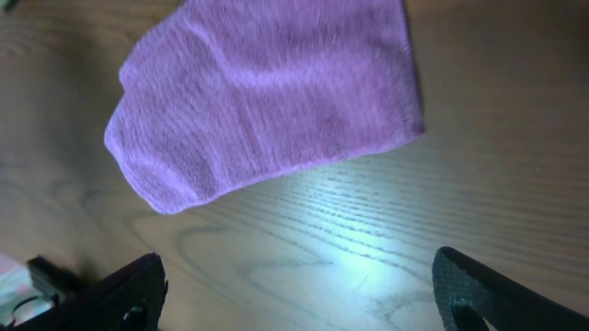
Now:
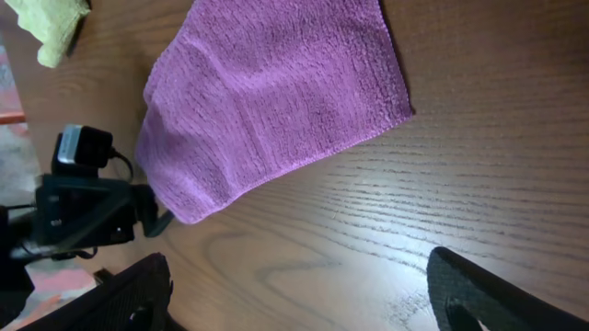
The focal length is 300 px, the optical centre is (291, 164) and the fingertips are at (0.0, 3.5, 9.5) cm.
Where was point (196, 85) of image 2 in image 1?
[192, 75]
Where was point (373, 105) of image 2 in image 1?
[390, 122]
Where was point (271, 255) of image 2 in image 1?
[256, 251]
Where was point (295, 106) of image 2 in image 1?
[303, 110]
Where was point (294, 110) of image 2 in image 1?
[301, 114]
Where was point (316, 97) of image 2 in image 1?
[327, 105]
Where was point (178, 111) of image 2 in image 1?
[166, 99]
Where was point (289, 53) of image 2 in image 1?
[306, 59]
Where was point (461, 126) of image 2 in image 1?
[468, 148]
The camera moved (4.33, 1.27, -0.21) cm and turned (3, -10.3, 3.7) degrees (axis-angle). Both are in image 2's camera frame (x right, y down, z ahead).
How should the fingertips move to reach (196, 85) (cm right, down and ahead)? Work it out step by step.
In image 1: (192, 75)
Lens distortion: small
Without the rotation = (192, 75) rotated by (-3, 10.3, -3.7) degrees = (245, 100)
Shift in x = 245 - 196 = 49 px
Pixels from centre = 245 - 291 = -46 px
Depth = (focal length · move right - pixels from centre · move ahead) / shift = (300 · 4.33 - (-46) · (-0.21)) / 49 = (1299 - 9.66) / 49 = 1289.34 / 49 = 26.3 cm
Right of the camera = (x - centre x) · depth / focal length = (196 - 291) · 26.3 / 300 = -8.3 cm
Down from the camera = (y - centre y) · depth / focal length = (85 - 164) · 26.3 / 300 = -6.9 cm
From the fingertips = (right, down, depth) - fingertips = (-8.3, -6.9, 26.3) - (0.0, 3.5, 9.5) = (-8.3, -10.4, 16.8) cm
Between the fingers? no
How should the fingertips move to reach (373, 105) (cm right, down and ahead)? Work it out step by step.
In image 1: (390, 122)
Lens distortion: small
Without the rotation = (390, 122) rotated by (-3, 10.3, -3.7) degrees = (451, 127)
Shift in x = 451 - 373 = 78 px
Pixels from centre = 451 - 291 = 160 px
Depth = (focal length · move right - pixels from centre · move ahead) / shift = (300 · 4.33 - 160 · (-0.21)) / 78 = (1299 - (-33.6)) / 78 = 1332.6 / 78 = 17.1 cm
Right of the camera = (x - centre x) · depth / focal length = (373 - 291) · 17.1 / 300 = 4.7 cm
Down from the camera = (y - centre y) · depth / focal length = (105 - 164) · 17.1 / 300 = -3.4 cm
From the fingertips = (right, down, depth) - fingertips = (4.7, -3.4, 17.1) - (0.0, 3.5, 9.5) = (4.7, -6.9, 7.6) cm
Between the fingers? no
